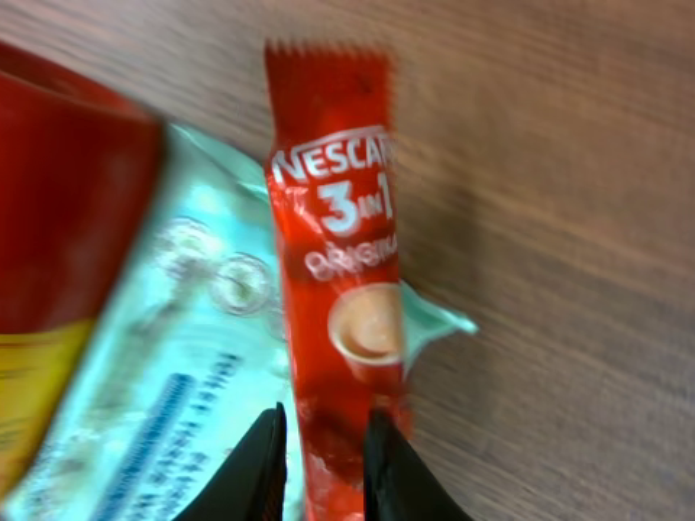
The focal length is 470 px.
Query: Check the photo: how much farther is pixel (157, 104) than pixel (19, 420)?
Result: 3.1 cm
Query: Depth estimate for pixel (643, 32), please.
Result: 11.9 cm
Query: How far apart are pixel (643, 32) and pixel (19, 420) in real space, point to point?
Result: 17.6 cm
Query: Which one is farther, camera-wise: pixel (312, 379) or pixel (656, 175)?
Result: pixel (656, 175)
Query: Where along the depth axis is pixel (71, 407), counting from the camera?
Result: 11.0 cm
Query: Work out how far pixel (345, 310) is from the camera's viewpoint.
Result: 9.4 cm
Query: Pixel (656, 175) is how far from pixel (345, 310)?
Result: 8.9 cm
Query: So how far is pixel (71, 407) from pixel (157, 104)?
Result: 8.6 cm
